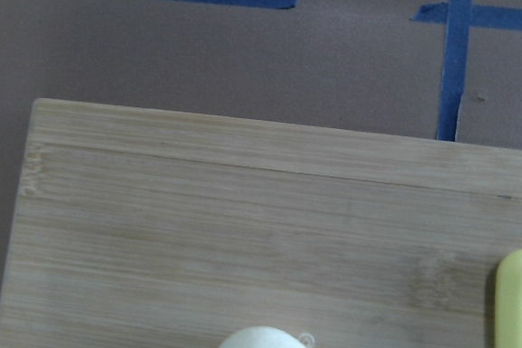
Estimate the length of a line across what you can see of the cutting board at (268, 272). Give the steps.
Physical span ≈ 19.2 cm
Edge pixels: (10, 247), (492, 294)
Apparent span = √((492 - 10)² + (294 - 247)²) = 484 px
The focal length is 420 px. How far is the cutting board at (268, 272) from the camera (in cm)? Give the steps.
Distance from the camera = focal length · physical span / apparent span = 420 · 19.2 / 484 = 16.7 cm
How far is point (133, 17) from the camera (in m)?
0.195
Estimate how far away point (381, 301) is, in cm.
16.2
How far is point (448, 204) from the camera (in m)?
0.163
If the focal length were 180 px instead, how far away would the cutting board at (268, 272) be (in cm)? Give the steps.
Distance from the camera = focal length · physical span / apparent span = 180 · 19.2 / 484 = 7.1 cm
